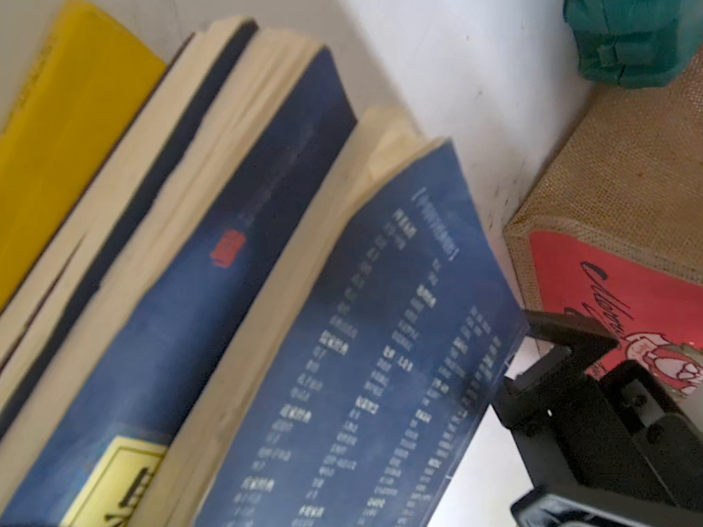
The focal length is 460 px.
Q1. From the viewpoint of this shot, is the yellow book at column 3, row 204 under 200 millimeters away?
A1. Yes.

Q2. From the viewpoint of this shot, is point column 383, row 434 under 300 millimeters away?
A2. Yes.

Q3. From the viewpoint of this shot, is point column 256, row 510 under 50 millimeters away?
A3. No.

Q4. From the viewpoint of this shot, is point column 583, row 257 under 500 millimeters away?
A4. Yes.

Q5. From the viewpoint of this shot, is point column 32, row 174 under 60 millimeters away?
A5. No.

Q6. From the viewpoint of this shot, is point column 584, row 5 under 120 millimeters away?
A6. No.

